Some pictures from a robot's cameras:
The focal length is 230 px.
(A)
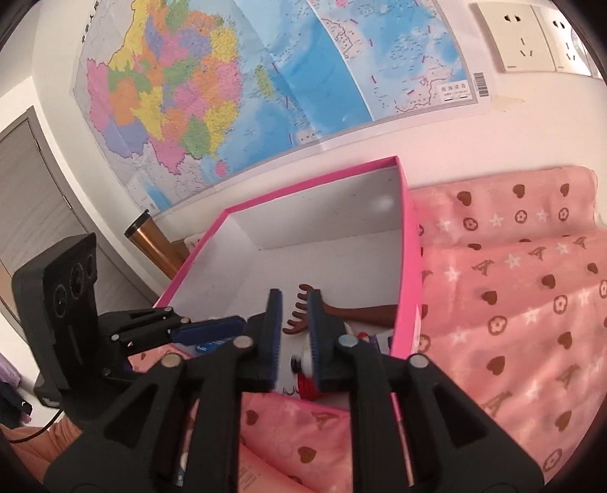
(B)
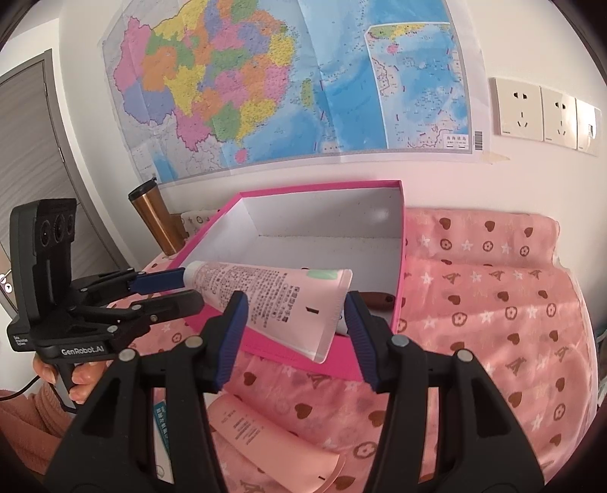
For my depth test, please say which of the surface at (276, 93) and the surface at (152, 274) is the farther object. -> The surface at (276, 93)
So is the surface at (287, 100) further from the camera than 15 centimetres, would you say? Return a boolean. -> True
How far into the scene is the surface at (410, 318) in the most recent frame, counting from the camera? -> 24.7 centimetres
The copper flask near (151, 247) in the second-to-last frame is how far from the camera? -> 48.4 centimetres
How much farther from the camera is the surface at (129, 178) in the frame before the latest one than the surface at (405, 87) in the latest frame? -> 33.8 centimetres
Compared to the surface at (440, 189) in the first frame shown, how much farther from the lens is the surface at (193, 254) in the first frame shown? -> 9.1 centimetres
